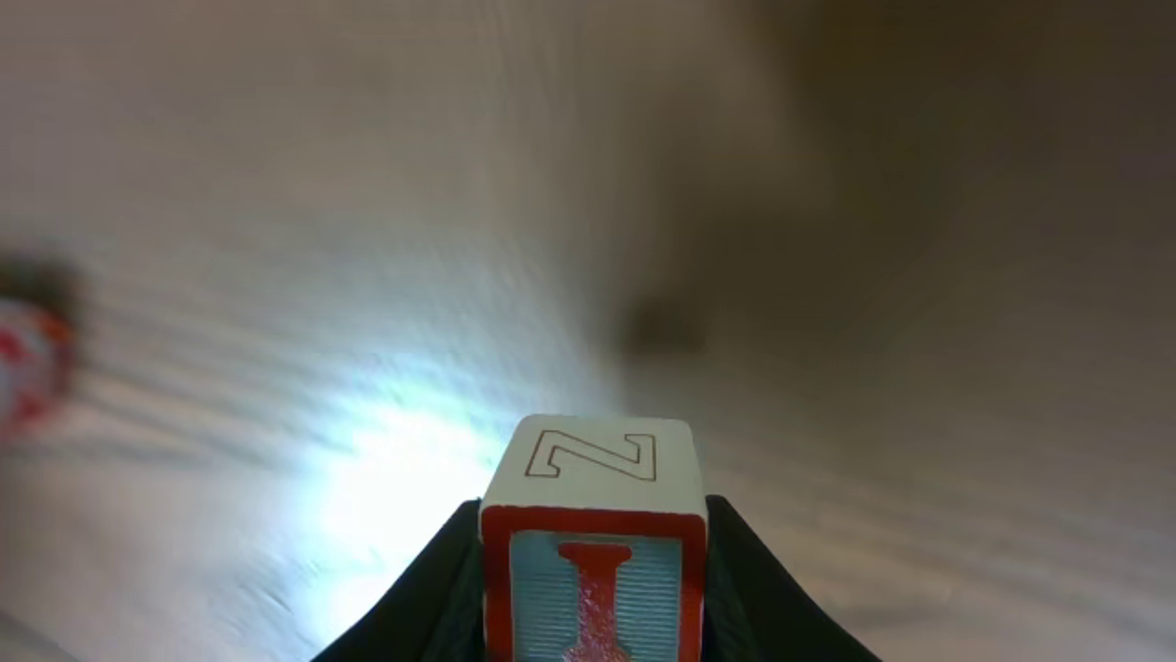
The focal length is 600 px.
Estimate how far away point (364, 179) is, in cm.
15.1
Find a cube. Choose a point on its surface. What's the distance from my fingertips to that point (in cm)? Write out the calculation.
Where the fingertips would meet: at (581, 547), depth: about 9.5 cm
Cube: at (594, 504), depth: about 7.8 cm
Forward = object depth - fingertip depth = 7.8 - 9.5 = -1.7 cm
Right of the fingertips: about 0.2 cm
Down from the fingertips: about -1.2 cm
Total distance = sqrt(forward^2 + right^2 + down^2) = sqrt((-1.7)^2 + 0.2^2 + (-1.2)^2) = 2.1 cm
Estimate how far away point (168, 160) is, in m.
0.152
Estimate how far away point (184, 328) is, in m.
0.157
